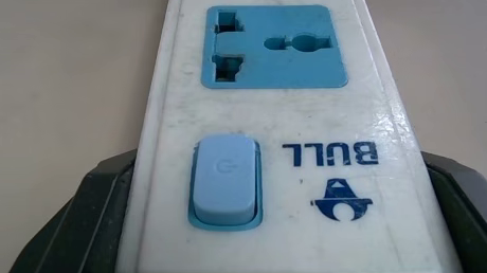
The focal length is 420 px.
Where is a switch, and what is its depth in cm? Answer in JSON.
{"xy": [224, 180], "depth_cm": 7.3}
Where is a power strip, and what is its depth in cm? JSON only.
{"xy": [284, 219], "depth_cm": 7.1}
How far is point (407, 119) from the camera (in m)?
0.085
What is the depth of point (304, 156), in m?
0.080
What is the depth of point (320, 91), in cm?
9.2
